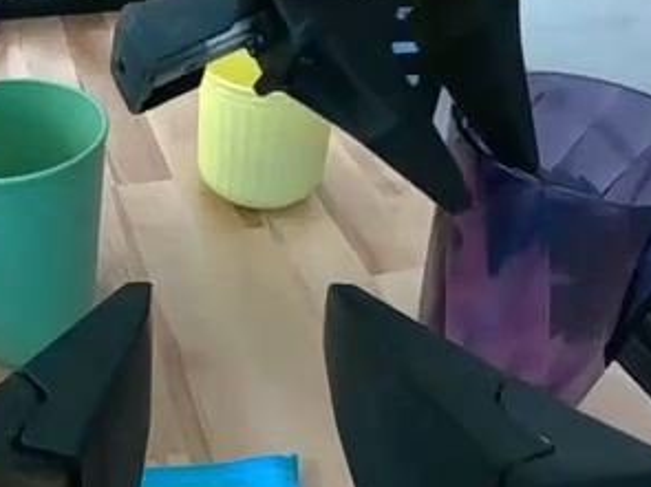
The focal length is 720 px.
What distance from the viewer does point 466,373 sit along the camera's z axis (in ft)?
0.27

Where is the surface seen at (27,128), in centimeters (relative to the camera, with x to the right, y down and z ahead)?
(-14.0, -5.4, 31.6)

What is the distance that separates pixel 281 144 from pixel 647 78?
2.79 meters

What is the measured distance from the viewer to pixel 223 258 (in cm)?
41.4

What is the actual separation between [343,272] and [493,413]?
0.35 metres

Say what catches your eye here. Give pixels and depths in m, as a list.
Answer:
- tumbler (579, 234): 0.240 m

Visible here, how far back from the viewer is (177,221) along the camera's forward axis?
43.6 centimetres

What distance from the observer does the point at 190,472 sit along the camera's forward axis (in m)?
0.30

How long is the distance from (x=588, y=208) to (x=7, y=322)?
23.4 centimetres

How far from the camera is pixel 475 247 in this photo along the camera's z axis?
0.834 ft

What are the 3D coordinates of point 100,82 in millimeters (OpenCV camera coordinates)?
(-187, -134, 567)

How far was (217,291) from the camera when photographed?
39.1cm

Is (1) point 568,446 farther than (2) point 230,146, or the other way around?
(2) point 230,146

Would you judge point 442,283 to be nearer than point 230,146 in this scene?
Yes

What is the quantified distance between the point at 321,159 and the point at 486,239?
216 millimetres

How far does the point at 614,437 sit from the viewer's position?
0.231ft

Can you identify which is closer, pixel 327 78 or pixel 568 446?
pixel 568 446

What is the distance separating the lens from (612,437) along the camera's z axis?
0.07m
